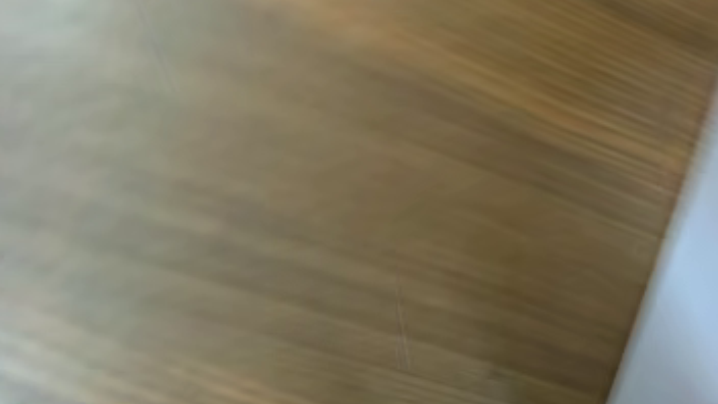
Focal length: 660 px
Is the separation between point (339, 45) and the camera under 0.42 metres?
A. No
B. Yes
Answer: B
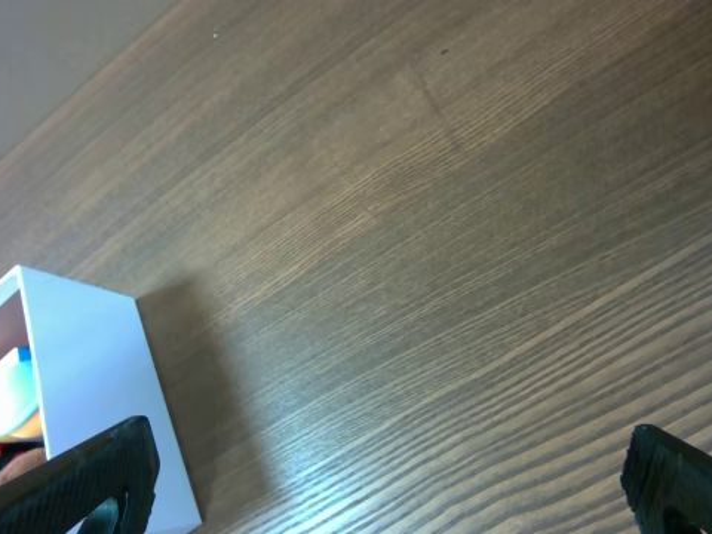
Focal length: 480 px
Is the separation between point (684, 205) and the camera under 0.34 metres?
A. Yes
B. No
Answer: A
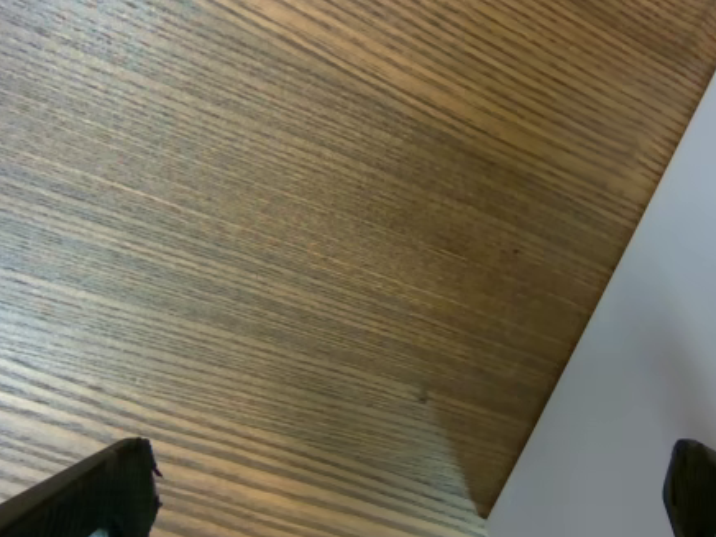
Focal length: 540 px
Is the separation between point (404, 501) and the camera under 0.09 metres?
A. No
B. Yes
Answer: A
